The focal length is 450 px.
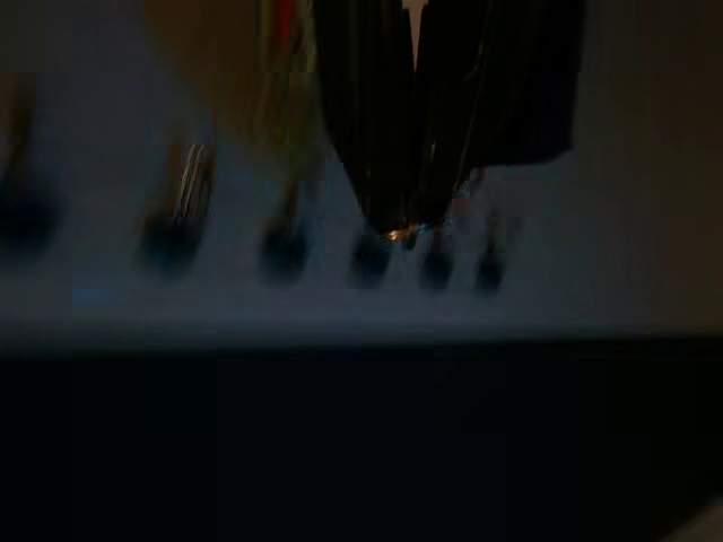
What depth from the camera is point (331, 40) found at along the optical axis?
0.072 m

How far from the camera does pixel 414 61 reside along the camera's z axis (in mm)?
78

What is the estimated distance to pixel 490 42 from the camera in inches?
2.78

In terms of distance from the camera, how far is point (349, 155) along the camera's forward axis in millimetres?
85

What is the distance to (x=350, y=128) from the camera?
0.265ft

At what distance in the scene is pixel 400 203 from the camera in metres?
0.093

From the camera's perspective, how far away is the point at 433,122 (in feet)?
0.259
